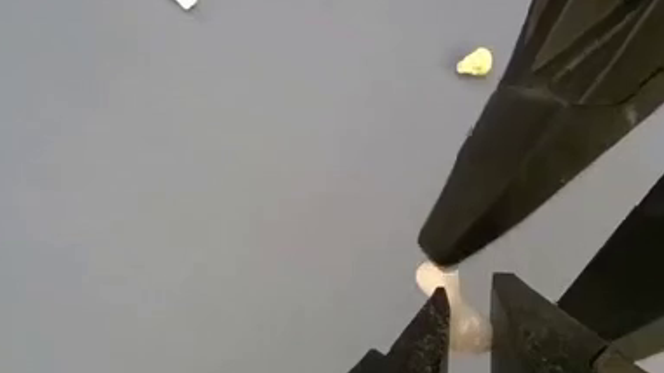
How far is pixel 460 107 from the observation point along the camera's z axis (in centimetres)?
33.4

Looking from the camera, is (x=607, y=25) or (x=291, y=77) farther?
(x=291, y=77)

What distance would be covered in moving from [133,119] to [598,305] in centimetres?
22.7

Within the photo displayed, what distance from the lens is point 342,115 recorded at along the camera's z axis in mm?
309

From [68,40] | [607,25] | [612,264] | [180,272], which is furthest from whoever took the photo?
[68,40]

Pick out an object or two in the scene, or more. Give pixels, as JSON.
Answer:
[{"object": "tiny white trinket", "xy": [453, 314]}]

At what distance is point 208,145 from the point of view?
0.282 metres

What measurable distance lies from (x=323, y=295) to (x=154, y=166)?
3.87 inches

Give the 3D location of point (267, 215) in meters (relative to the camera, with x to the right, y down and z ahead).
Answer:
(-0.030, 0.014, 0.275)

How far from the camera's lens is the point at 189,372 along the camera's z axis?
239 millimetres

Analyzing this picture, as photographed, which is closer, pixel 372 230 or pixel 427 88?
pixel 372 230

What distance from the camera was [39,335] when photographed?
9.09 inches

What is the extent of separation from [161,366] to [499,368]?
0.187 metres

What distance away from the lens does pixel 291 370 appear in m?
0.249

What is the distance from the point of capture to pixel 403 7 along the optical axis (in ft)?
1.156

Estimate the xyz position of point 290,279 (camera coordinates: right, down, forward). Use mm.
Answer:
(-19, 44, 266)

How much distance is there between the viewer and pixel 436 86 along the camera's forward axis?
33.5 centimetres

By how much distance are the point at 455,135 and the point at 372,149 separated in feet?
0.179
